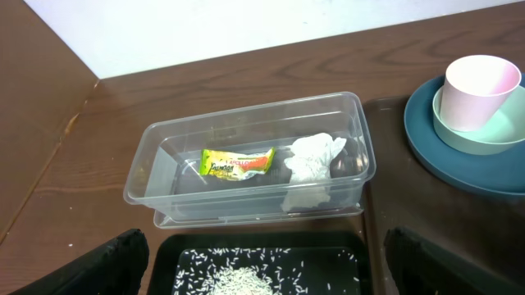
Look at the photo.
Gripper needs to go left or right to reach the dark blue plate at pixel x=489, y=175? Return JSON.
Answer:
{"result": "right"}
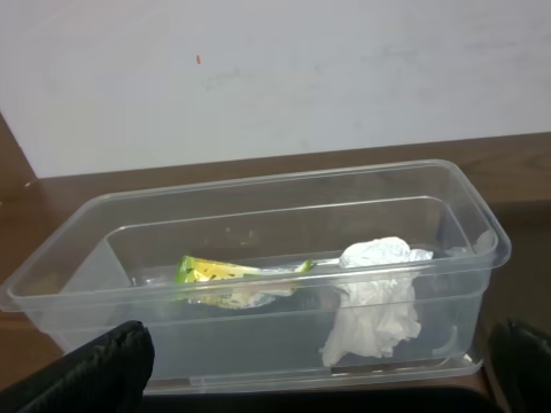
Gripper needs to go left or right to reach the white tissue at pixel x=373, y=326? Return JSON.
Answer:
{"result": "right"}
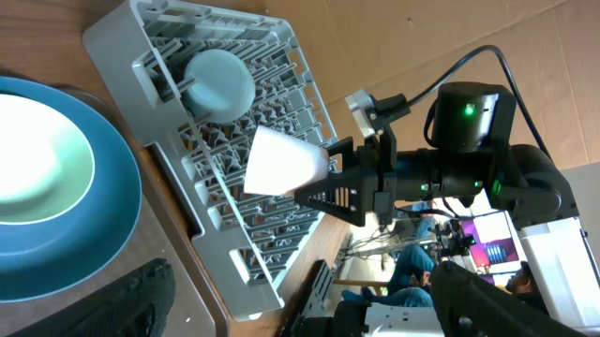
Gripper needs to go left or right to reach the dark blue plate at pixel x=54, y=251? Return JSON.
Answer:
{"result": "left"}
